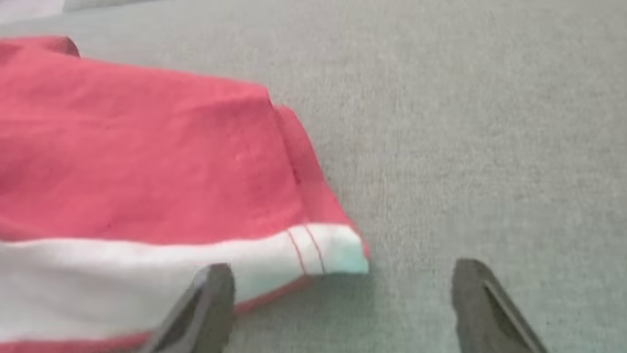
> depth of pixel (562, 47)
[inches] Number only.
9.5
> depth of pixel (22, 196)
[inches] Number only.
7.0
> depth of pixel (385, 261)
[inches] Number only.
6.5
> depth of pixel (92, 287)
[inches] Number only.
6.0
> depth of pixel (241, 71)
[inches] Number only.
10.9
